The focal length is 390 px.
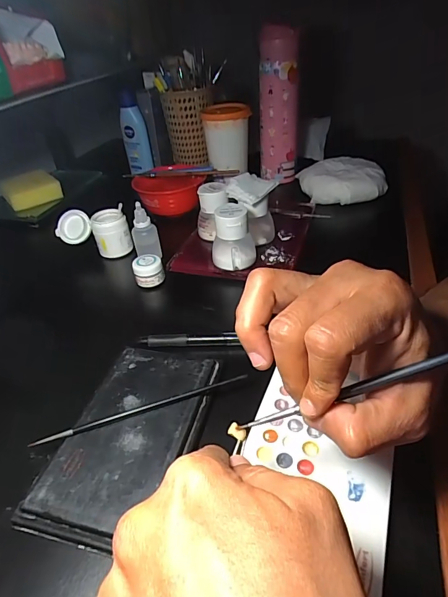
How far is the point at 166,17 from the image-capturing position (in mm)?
824

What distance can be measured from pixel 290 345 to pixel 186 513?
0.287 ft

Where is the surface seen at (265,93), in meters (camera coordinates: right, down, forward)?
(0.063, -0.308, 0.579)

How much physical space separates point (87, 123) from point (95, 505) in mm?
742

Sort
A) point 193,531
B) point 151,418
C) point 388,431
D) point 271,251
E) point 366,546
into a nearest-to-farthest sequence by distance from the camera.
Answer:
point 193,531 < point 388,431 < point 366,546 < point 151,418 < point 271,251

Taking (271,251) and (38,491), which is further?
(271,251)

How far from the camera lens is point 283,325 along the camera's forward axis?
191 mm

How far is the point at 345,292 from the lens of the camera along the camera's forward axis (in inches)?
7.68

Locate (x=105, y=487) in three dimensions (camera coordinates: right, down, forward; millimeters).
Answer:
(-75, 120, 244)

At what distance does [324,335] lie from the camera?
0.563 ft

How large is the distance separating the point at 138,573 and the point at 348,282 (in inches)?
6.02

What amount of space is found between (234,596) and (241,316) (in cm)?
12.0

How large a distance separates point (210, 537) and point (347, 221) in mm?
515

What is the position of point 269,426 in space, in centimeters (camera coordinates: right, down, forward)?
(3.2, 9.0, 27.1)

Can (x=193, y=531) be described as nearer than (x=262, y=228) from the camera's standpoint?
Yes

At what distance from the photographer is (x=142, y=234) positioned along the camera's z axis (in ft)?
1.52

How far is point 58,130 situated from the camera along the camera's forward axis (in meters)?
0.77

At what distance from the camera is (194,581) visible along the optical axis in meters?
0.12

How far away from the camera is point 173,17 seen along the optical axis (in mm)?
847

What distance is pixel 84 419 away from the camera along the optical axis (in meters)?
0.29

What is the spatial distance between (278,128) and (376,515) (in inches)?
21.60

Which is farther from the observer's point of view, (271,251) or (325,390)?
(271,251)

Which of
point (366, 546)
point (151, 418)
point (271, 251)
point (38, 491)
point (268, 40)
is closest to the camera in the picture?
point (366, 546)
